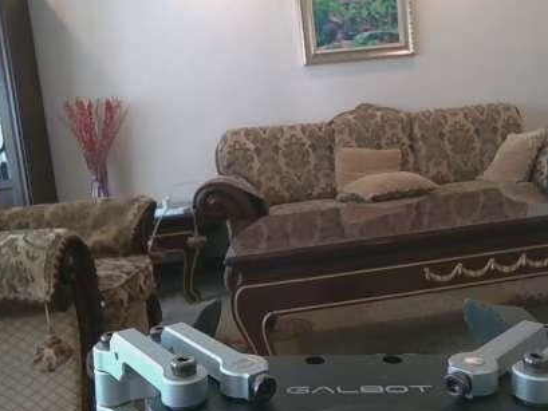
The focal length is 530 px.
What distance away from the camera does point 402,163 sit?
11.403 feet

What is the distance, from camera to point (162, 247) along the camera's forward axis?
2965mm

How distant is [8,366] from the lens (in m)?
1.48

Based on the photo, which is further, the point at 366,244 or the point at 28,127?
the point at 28,127

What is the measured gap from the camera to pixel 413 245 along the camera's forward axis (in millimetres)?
1646

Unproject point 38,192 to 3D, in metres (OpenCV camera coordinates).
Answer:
(-1.497, -0.088, 3.481)

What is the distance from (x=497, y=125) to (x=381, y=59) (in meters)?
0.94

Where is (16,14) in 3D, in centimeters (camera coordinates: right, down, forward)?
(-162.9, -122.0, 343.1)

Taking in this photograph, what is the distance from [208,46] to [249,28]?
316mm

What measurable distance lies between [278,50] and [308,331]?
215.4cm

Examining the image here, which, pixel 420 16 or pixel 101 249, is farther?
pixel 420 16

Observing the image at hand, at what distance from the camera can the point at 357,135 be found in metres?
3.50

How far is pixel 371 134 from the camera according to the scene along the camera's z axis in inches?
137.78

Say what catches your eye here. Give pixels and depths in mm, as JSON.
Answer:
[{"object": "table", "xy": [472, 222], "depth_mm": 1652}]

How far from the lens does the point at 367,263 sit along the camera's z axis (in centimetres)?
166.2

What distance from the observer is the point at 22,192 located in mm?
3358

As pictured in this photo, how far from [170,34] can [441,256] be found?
8.985 ft
